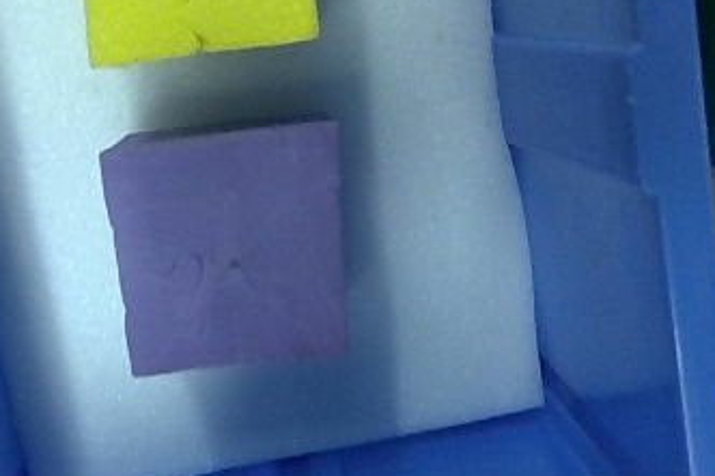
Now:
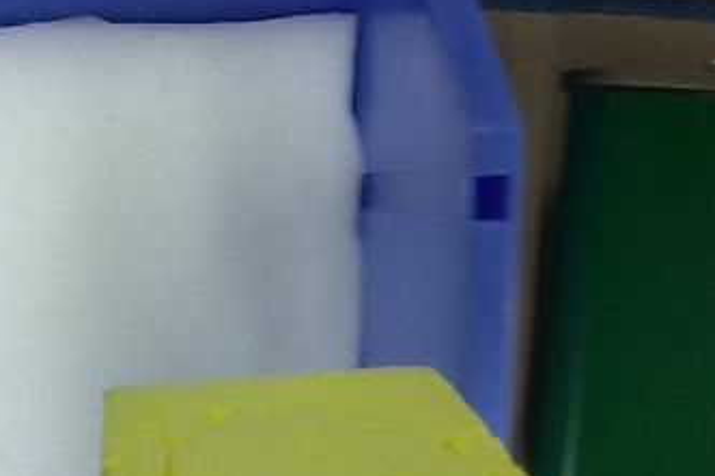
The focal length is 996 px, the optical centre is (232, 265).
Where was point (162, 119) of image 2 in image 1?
out of view
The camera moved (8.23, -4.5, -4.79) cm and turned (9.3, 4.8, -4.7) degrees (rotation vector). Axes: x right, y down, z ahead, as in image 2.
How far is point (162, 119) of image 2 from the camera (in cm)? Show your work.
Match in image 1: out of view, so can't triangulate
Estimated depth ≈ 29.0 cm
